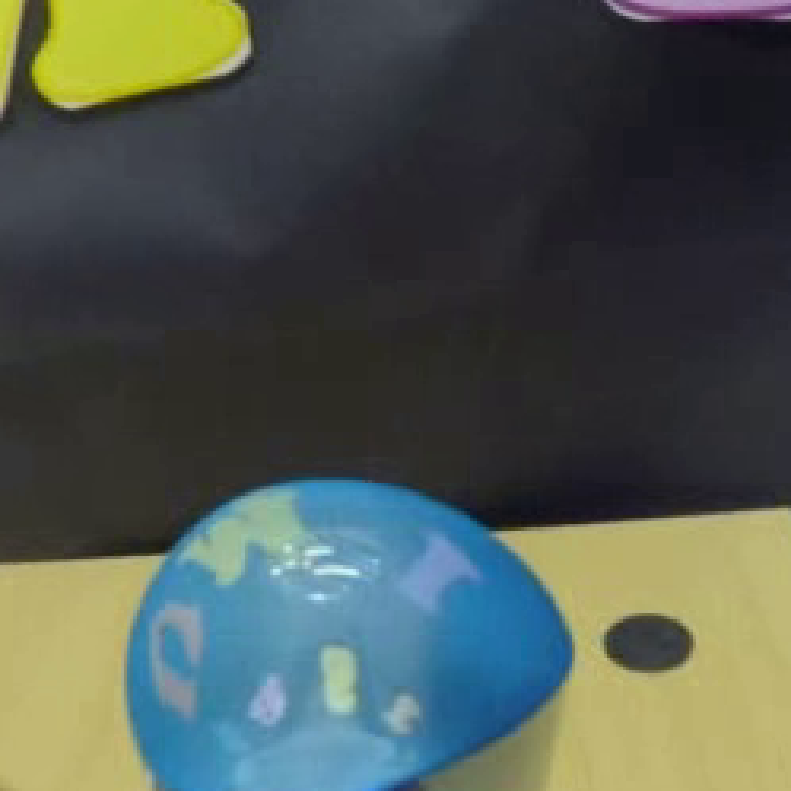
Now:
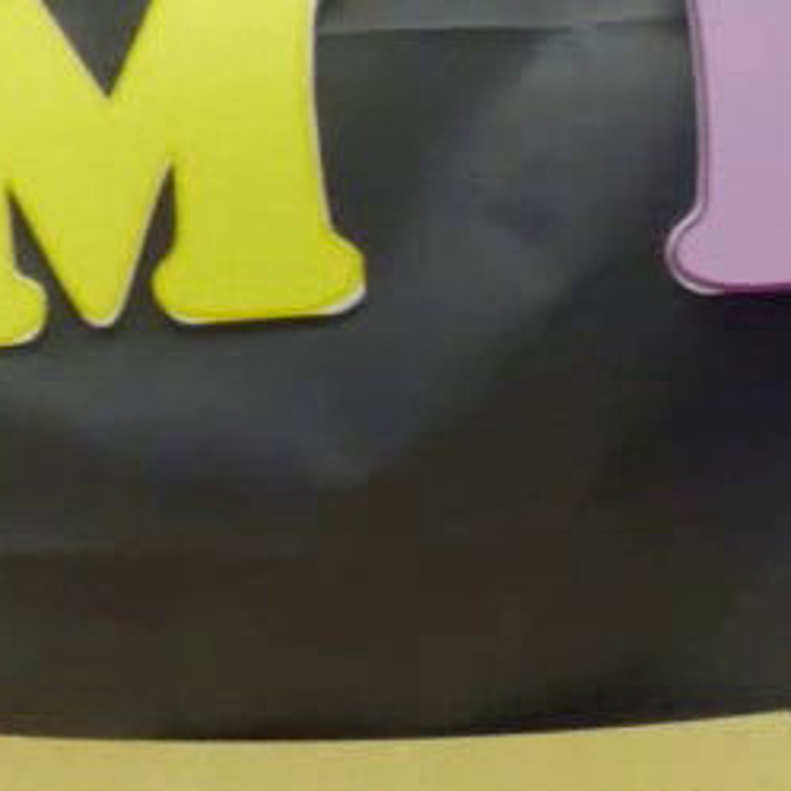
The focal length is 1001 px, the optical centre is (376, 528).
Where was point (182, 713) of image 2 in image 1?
[120, 529]
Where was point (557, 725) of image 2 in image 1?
[522, 527]
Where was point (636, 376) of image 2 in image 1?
[571, 116]
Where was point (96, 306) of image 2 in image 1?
out of view
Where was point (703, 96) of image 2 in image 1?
out of view
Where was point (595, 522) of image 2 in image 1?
[540, 293]
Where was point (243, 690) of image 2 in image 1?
[177, 501]
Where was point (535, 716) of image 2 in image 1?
[495, 516]
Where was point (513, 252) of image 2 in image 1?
out of view
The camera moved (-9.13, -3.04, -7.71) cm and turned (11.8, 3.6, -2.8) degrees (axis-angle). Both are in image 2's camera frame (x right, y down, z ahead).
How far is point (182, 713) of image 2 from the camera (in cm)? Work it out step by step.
Match in image 1: (120, 529)
Lens distortion: too large to triangulate
Depth by eye ≈ 82.3 cm
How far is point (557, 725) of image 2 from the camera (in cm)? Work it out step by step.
Match in image 1: (522, 527)
Lens distortion: too large to triangulate
Depth by eye ≈ 80.0 cm
